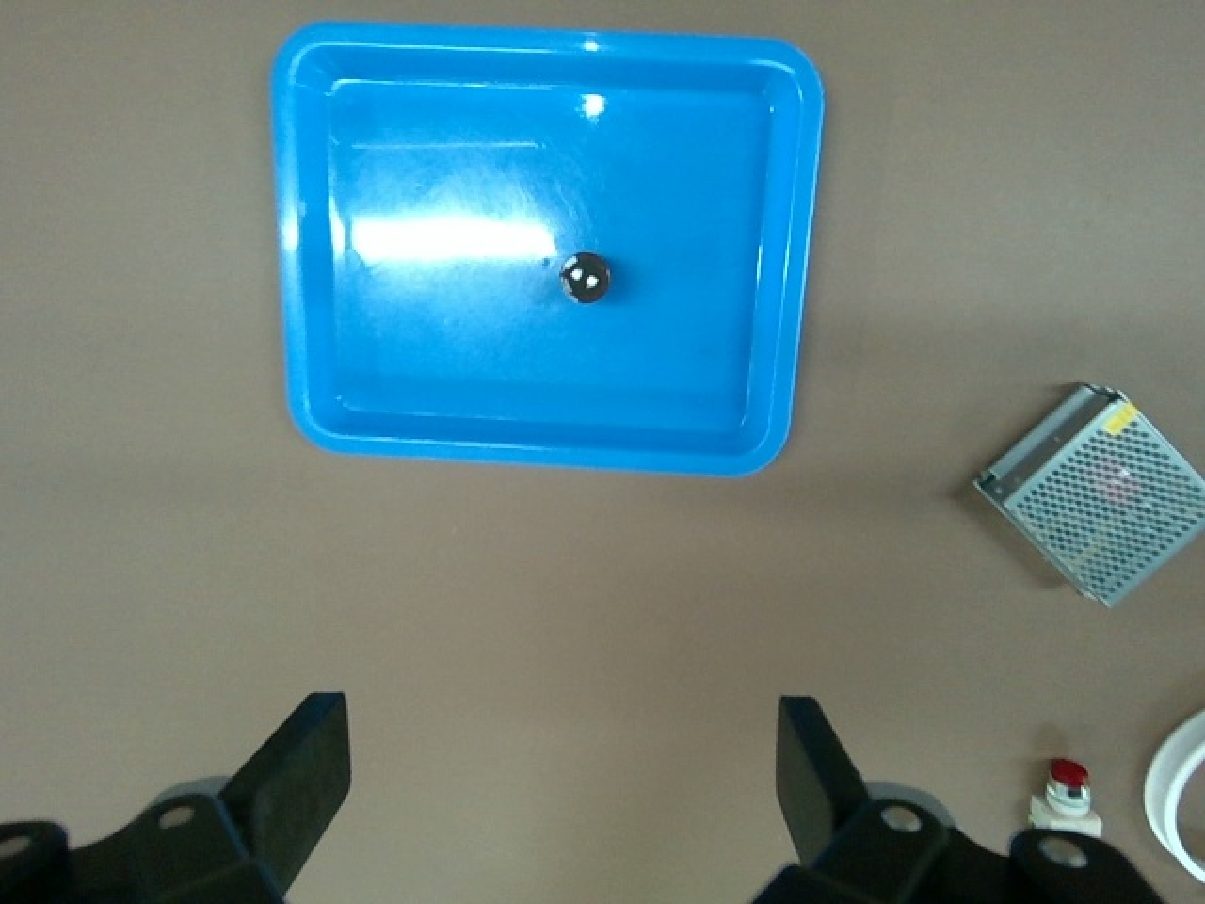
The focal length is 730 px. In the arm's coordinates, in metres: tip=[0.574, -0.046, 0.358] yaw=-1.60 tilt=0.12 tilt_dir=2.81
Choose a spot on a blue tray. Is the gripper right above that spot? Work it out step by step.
Blue tray: pixel (454, 161)
Where the gripper would land: (610, 454)
Error right in the image ≈ -0.098 m
Error up in the image ≈ 0.190 m
Image right, in the arm's axes = (cos(yaw), sin(yaw)) = (cos(-1.60), sin(-1.60)) = (-0.029, -1.000)
Image up, in the arm's axes = (-sin(yaw), cos(yaw)) = (1.000, -0.029)
Move = error right × image right + error up × image up = -0.098 × (-0.029, -1.000) + 0.190 × (1.000, -0.029) = (0.193, 0.092) m
Goal = tip + move = (0.574, -0.046) + (0.193, 0.092) = (0.767, 0.046) m
Length of the move = √(0.193² + 0.092²) = 0.214 m
Lined up (within 0.02 m)? 0.214 ≥ 0.02, so no
